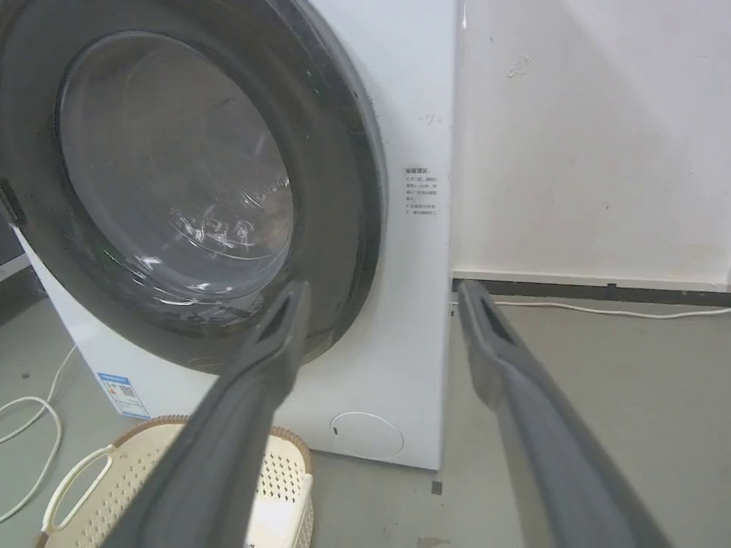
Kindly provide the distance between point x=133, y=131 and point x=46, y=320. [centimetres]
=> approx. 100.1 centimetres
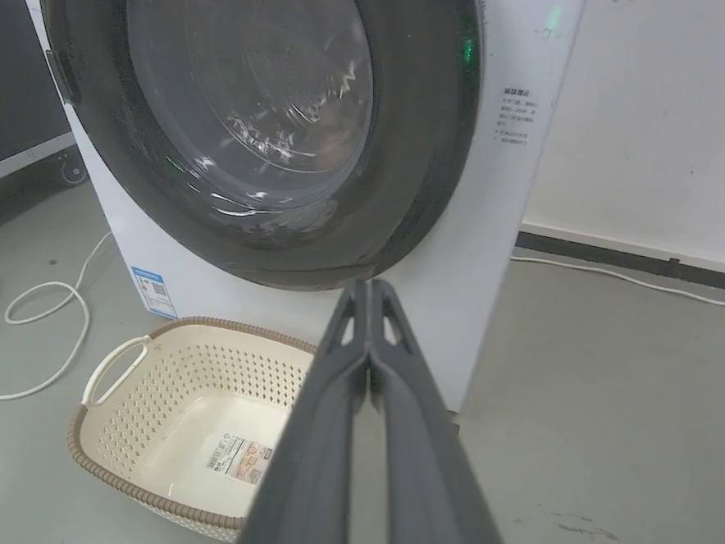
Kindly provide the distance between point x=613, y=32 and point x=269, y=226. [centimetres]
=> approx. 71.2 centimetres
